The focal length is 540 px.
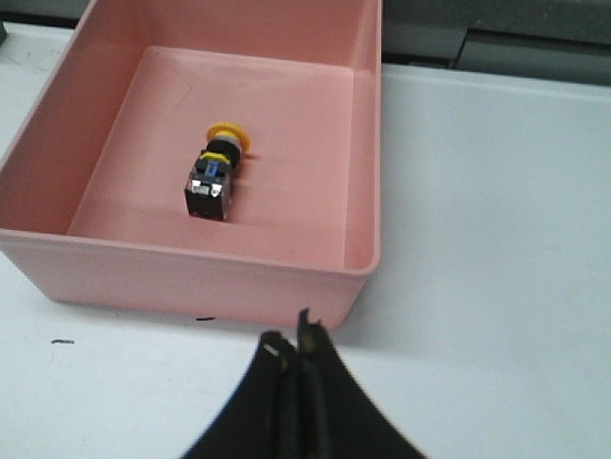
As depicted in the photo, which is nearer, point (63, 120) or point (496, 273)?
point (63, 120)

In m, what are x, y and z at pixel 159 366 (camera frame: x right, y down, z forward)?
(-0.101, 0.095, 0.377)

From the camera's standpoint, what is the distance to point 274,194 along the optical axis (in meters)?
0.467

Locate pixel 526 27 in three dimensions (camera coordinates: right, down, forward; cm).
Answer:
(21.4, -19.6, 53.8)

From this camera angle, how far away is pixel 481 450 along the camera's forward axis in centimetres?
36.5

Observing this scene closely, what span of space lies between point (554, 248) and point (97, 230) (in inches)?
14.73

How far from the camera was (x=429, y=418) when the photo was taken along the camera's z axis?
0.373 metres

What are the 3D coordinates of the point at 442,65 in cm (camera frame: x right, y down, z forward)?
(14.8, -17.7, 59.6)

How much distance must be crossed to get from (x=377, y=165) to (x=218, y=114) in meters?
0.216

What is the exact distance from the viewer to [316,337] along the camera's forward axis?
0.107 metres

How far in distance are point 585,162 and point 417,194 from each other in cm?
17.1

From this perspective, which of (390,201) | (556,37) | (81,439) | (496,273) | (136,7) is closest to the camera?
(81,439)

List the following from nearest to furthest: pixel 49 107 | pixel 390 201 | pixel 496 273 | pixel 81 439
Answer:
pixel 81 439
pixel 49 107
pixel 496 273
pixel 390 201

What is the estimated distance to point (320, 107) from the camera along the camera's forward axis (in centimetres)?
53.2

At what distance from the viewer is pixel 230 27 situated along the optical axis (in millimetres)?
533

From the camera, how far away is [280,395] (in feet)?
0.282

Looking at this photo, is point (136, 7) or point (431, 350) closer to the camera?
point (431, 350)

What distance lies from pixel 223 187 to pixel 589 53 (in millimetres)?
409

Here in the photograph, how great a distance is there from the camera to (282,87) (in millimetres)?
543

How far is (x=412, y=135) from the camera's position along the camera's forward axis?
525mm

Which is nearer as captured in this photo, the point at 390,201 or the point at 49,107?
the point at 49,107

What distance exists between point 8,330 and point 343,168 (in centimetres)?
29.6

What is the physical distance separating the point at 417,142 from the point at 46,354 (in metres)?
0.363
